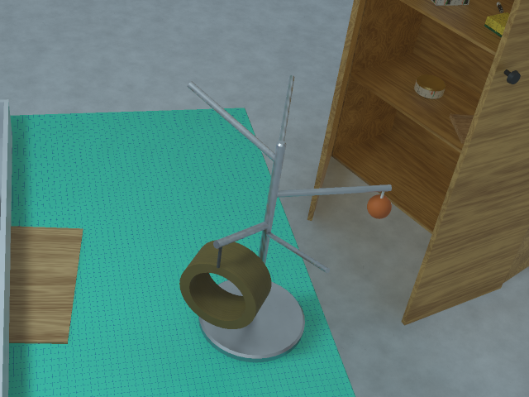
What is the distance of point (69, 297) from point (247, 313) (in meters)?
0.27

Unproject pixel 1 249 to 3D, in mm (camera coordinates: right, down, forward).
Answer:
(-341, 66, 1027)

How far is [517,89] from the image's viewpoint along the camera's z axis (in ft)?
5.22

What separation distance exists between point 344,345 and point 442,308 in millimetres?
299

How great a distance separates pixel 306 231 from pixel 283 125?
127.5 cm

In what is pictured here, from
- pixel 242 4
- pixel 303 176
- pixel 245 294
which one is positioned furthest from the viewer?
pixel 242 4

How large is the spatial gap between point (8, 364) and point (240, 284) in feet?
1.02

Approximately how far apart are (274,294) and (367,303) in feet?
3.19

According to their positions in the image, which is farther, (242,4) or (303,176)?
(242,4)

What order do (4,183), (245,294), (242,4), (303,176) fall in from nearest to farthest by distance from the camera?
(245,294), (4,183), (303,176), (242,4)

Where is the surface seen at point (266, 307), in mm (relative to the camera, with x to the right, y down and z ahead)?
(3, 149, 1089)

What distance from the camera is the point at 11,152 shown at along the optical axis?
1272 mm

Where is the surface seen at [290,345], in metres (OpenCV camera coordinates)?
(0.034, 0.193, 1.044)

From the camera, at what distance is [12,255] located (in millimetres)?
1119

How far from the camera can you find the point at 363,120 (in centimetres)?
249.9

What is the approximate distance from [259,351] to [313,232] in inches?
47.30

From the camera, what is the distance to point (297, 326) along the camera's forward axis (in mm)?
1070

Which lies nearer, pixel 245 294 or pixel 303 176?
pixel 245 294

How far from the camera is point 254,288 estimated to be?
939 mm

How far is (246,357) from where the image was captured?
1.02 metres

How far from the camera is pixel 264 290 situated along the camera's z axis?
0.96 m

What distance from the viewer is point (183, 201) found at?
1.26 meters

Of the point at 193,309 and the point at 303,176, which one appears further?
the point at 303,176
